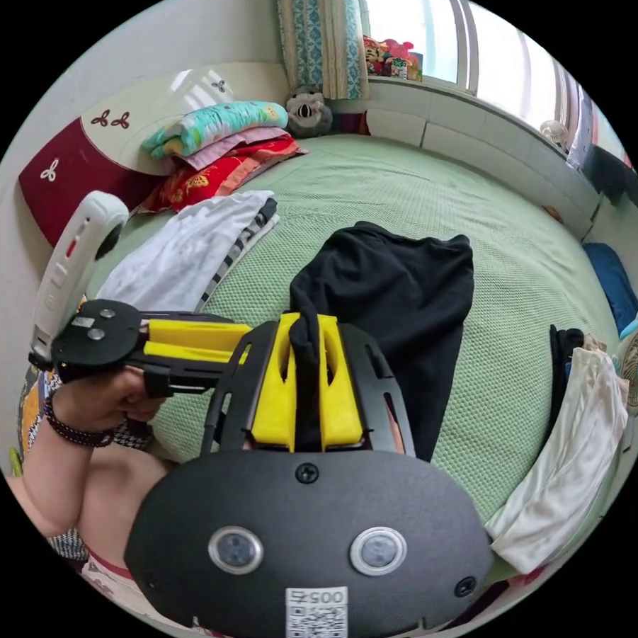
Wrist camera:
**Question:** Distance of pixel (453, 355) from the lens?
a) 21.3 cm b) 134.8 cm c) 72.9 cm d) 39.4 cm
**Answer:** a

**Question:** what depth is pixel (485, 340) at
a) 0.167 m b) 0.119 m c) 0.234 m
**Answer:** c

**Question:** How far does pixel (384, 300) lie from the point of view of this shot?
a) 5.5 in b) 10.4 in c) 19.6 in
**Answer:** b

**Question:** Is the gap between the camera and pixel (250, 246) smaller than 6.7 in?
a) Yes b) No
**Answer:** b

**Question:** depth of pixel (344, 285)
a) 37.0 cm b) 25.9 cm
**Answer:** b

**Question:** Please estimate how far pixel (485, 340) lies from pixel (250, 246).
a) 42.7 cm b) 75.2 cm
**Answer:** a

